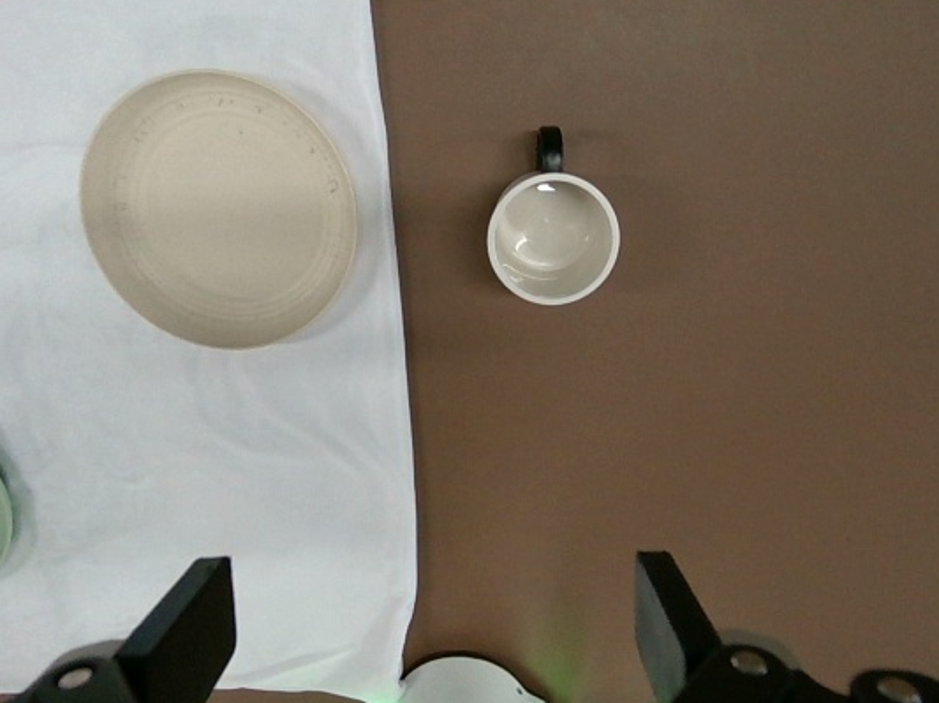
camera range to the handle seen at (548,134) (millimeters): 506
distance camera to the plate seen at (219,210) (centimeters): 56.3
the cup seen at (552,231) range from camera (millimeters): 566
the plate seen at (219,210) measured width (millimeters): 226
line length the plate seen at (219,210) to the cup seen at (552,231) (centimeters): 27.6
